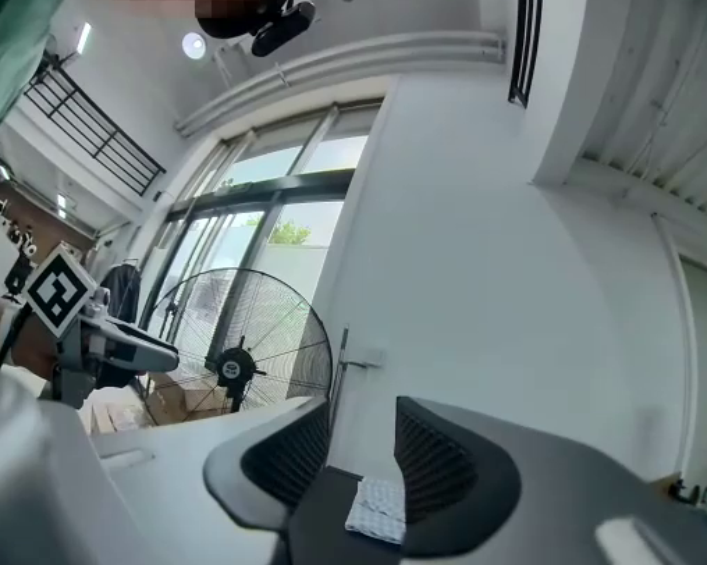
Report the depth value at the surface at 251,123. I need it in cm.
The camera is 287.8 cm from the surface at 251,123.
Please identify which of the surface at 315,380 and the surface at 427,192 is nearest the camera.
It looks like the surface at 315,380 is nearer.
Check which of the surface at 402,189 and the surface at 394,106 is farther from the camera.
The surface at 394,106 is farther.
